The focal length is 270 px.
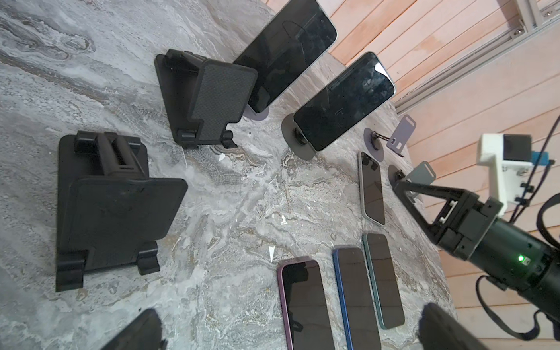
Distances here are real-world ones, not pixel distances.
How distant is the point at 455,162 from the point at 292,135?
570 millimetres

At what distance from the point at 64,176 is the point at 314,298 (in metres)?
0.303

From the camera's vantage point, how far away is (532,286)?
0.250m

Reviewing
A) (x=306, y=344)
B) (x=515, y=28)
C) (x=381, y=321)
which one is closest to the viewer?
(x=306, y=344)

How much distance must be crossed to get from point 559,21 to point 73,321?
3.397ft

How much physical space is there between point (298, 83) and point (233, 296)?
0.387 meters

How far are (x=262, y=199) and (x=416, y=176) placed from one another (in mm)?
424

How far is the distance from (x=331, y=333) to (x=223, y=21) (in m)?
0.478

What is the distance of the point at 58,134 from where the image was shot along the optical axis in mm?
248

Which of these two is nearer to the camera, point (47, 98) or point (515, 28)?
point (47, 98)

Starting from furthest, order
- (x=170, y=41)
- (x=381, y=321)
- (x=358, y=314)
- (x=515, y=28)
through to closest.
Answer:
1. (x=515, y=28)
2. (x=381, y=321)
3. (x=358, y=314)
4. (x=170, y=41)

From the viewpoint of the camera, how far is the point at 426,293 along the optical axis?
0.567 metres

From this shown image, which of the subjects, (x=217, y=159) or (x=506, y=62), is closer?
(x=217, y=159)

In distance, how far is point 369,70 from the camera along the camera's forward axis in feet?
1.226

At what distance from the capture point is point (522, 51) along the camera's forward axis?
0.673 metres

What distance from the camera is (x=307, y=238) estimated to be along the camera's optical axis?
39.8 cm

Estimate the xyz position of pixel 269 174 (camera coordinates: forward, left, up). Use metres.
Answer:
(0.395, 0.014, 0.001)

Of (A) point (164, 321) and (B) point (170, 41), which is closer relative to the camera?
(A) point (164, 321)

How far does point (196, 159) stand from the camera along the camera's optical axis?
32.7 cm

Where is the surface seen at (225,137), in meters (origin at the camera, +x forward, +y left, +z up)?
(0.340, 0.068, 0.044)

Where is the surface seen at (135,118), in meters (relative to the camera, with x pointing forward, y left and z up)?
(0.297, 0.156, 0.058)

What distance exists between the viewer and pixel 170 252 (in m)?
0.272

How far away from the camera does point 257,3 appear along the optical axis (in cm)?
54.1
